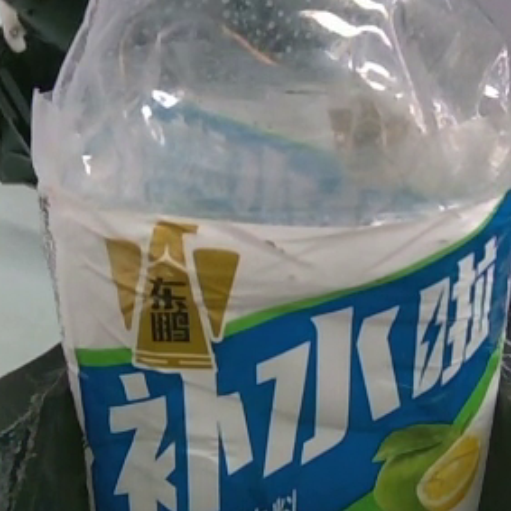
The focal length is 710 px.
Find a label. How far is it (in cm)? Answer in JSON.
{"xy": [284, 387], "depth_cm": 8.4}
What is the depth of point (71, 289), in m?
0.087
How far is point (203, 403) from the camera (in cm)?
8.6
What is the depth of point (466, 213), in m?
0.082
